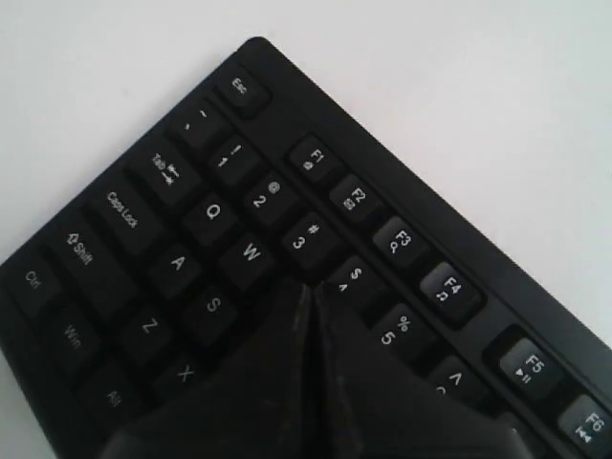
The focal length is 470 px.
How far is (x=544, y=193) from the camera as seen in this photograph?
15.6cm

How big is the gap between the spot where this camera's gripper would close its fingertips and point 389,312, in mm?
28

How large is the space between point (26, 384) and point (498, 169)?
172 mm

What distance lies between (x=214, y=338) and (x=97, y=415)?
43mm

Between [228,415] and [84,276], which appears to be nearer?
[228,415]

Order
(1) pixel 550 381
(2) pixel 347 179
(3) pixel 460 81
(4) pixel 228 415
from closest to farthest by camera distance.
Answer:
(4) pixel 228 415 → (1) pixel 550 381 → (2) pixel 347 179 → (3) pixel 460 81

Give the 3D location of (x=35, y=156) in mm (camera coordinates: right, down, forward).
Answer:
(-107, -22, 189)

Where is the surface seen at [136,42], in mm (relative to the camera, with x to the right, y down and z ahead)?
(-70, -70, 197)

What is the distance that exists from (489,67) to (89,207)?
14.9 centimetres

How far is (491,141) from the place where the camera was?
163mm

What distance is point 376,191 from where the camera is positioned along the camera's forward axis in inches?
5.81

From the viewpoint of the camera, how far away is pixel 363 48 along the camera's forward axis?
181mm

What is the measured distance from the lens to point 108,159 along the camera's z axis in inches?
7.25

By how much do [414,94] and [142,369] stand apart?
0.428ft

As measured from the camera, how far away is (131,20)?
201 mm

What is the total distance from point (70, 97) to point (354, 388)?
0.178m

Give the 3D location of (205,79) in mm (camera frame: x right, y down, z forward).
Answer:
(-36, -47, 170)

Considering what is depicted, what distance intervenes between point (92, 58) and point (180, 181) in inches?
3.24

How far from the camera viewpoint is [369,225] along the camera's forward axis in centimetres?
14.3

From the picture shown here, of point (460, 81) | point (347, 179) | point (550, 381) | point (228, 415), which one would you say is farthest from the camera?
point (460, 81)

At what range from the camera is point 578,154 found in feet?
0.518

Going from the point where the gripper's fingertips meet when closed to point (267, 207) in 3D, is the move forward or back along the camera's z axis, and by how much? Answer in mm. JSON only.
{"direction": "forward", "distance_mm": 30}

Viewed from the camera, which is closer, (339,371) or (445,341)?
(339,371)

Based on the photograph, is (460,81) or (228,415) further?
(460,81)

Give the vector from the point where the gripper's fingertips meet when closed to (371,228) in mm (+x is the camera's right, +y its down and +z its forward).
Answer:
(19, -29, 23)

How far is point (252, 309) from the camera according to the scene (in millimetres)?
143

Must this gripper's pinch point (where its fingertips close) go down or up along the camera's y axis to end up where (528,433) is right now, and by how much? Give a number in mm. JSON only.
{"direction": "down", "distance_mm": 24}
